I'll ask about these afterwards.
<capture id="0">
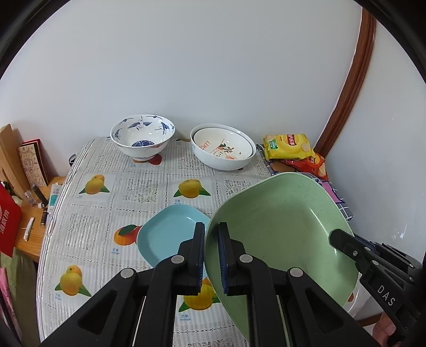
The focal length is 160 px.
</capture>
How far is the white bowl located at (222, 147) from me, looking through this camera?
0.533 metres
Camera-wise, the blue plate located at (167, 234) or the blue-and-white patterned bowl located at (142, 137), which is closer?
the blue plate
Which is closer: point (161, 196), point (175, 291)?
point (175, 291)
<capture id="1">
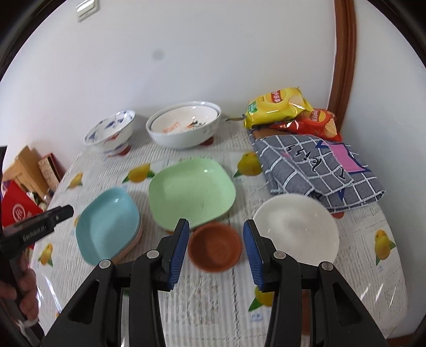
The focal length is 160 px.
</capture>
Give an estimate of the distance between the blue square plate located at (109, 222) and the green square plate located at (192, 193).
0.174 metres
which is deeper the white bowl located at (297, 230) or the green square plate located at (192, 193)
the green square plate
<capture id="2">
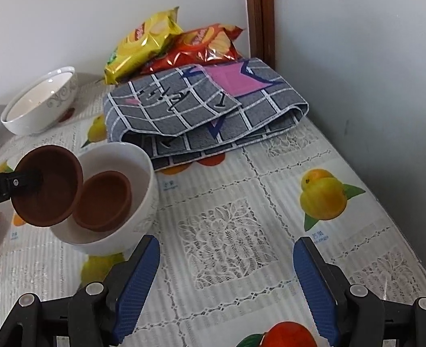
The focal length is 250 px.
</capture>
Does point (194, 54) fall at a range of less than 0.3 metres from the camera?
no
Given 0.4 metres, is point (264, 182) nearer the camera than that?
yes
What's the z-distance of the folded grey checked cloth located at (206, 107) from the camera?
0.331 metres
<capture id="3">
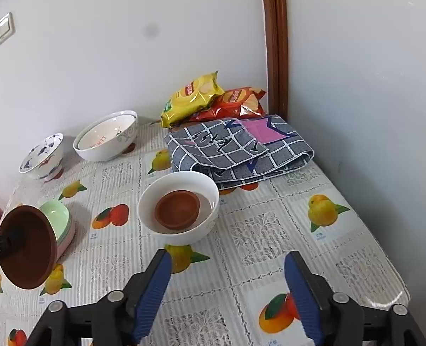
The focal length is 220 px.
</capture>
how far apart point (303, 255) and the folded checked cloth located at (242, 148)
0.240 metres
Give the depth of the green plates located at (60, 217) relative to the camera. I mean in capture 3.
0.374 metres
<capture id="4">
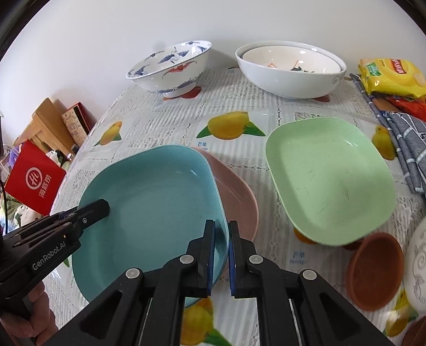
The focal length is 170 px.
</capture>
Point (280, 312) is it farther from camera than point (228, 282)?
no
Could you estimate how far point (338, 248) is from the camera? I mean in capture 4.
0.123 metres
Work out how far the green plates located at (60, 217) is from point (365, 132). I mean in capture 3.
0.675 metres
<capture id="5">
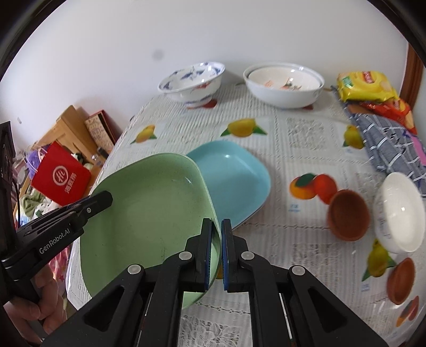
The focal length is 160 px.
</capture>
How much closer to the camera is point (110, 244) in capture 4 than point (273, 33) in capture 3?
0.404 metres
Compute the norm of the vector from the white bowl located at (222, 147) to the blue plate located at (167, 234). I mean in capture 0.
0.346 metres
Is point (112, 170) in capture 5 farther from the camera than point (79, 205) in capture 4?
yes
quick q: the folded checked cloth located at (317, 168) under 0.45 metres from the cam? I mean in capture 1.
yes
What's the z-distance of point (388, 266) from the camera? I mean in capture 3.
0.225 metres
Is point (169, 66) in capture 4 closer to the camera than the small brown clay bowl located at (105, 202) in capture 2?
no
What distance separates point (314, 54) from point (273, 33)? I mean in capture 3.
0.165 metres
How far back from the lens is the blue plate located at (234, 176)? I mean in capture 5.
0.248 metres
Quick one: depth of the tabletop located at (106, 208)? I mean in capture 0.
0.306 metres
